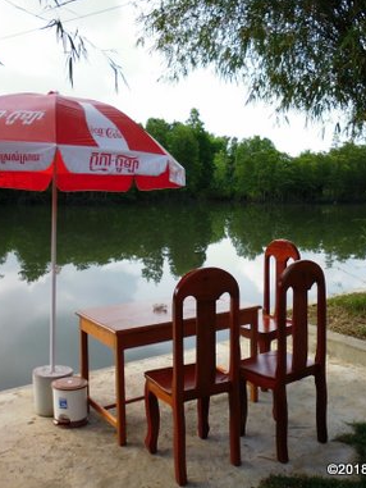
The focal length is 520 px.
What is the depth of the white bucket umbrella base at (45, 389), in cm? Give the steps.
Edge pixels: (62, 365), (38, 415)
Real size ≈ 31.9 cm
Size in the image = √((62 - 38)² + (415 - 365)²) = 55 px
Distance from the camera = focal length · real size / size in the image = 520 · 31.9 / 55 = 301.6 cm
